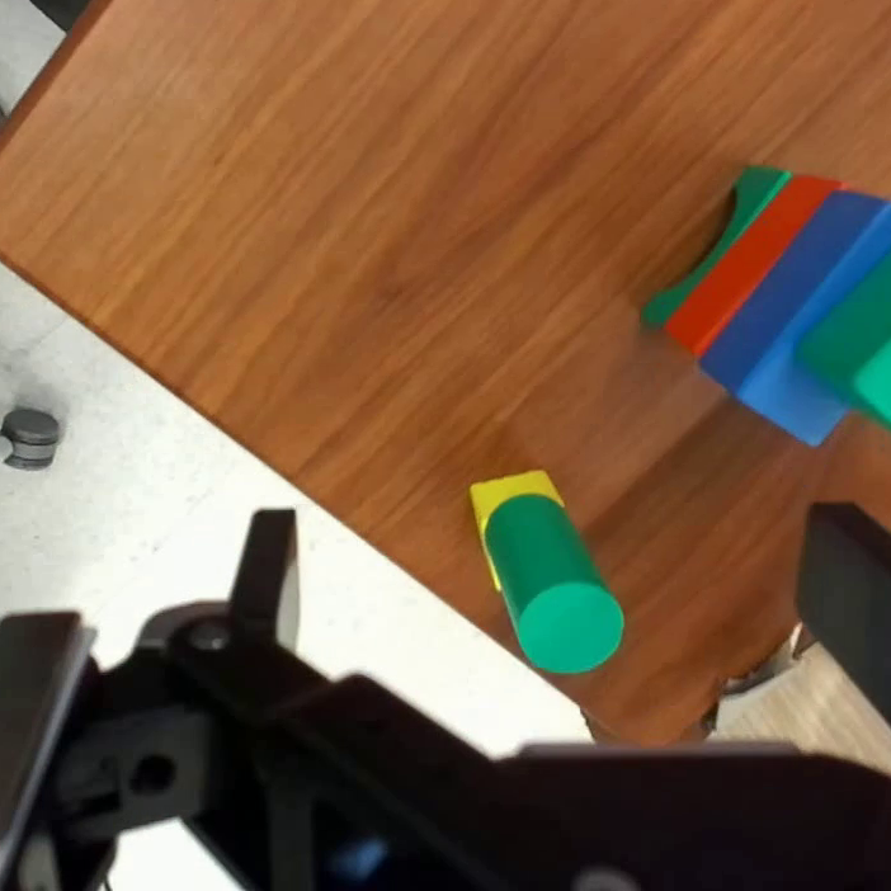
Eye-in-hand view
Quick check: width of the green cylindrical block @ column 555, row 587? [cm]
Probably around 2.7 cm.
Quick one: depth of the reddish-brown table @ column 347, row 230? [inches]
Depth: 11.9 in.
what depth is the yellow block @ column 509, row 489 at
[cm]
Around 32.5 cm.
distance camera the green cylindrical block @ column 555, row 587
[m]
Maybe 0.249 m.
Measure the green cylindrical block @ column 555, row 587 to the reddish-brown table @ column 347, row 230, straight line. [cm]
I'd say 13.4 cm.
